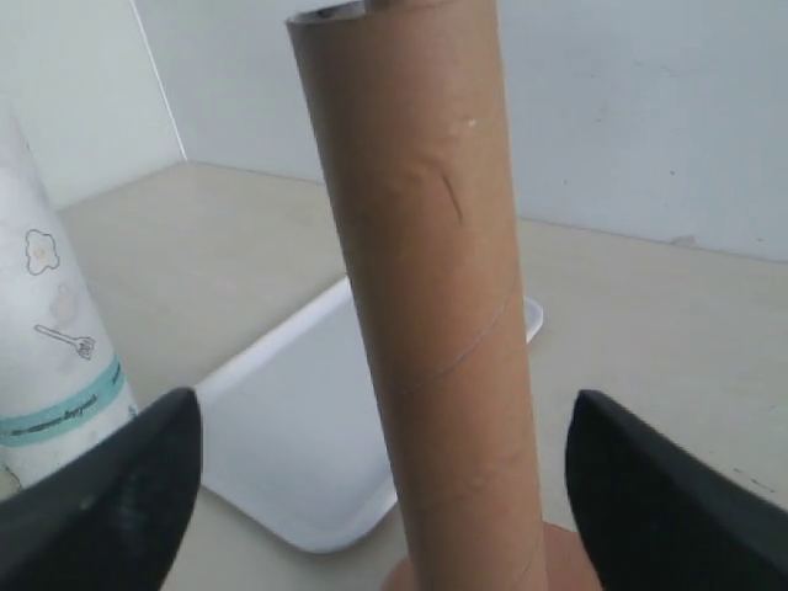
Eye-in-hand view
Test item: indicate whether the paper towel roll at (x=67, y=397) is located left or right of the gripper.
Left.
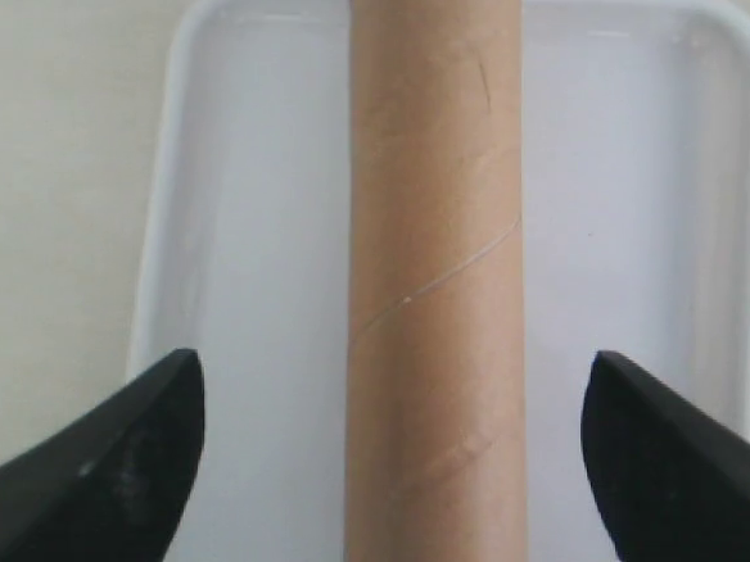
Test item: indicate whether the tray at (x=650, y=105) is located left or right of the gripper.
Right.
